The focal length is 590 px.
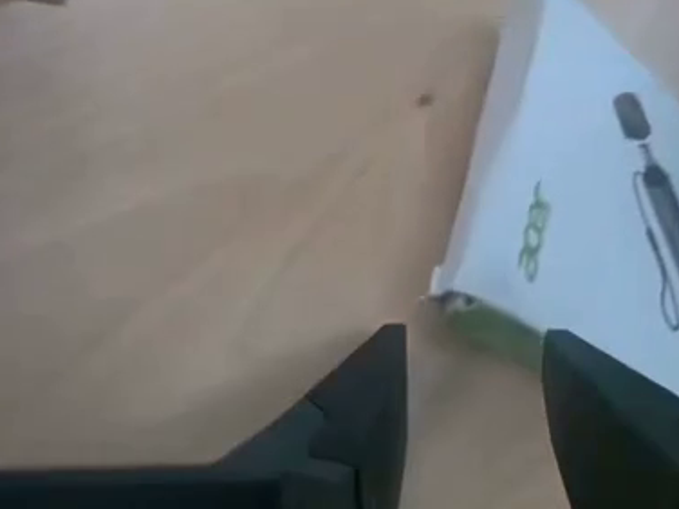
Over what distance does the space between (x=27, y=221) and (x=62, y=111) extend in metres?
0.017

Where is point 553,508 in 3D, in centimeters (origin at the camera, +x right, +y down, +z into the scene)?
(4.6, 5.5, 11.9)

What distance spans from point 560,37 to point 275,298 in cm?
9.8

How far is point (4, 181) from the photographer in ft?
0.286

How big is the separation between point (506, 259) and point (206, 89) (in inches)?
2.49

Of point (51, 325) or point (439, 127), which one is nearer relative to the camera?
point (51, 325)

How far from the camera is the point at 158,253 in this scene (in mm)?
94

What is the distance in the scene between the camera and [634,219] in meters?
0.139

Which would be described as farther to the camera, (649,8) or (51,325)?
(649,8)

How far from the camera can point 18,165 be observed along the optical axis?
88 millimetres

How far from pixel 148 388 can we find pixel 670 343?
0.122 m

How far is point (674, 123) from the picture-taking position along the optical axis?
16.0 centimetres

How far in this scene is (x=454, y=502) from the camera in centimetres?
10.8

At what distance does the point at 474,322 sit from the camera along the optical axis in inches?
4.52

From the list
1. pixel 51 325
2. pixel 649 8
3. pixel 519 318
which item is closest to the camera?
pixel 51 325

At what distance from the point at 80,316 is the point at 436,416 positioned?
6.3 centimetres

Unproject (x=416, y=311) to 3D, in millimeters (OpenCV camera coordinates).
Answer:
(15, 11, 113)

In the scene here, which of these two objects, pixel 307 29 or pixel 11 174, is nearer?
pixel 11 174

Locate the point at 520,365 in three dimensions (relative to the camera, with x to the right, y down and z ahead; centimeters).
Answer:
(4.0, 2.4, 12.3)

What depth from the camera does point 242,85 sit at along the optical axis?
10.6cm

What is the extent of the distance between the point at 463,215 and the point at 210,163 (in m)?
0.050

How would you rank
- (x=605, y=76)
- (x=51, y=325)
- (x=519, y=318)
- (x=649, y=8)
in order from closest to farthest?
(x=51, y=325) < (x=519, y=318) < (x=605, y=76) < (x=649, y=8)

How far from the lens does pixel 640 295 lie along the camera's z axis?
5.29 inches
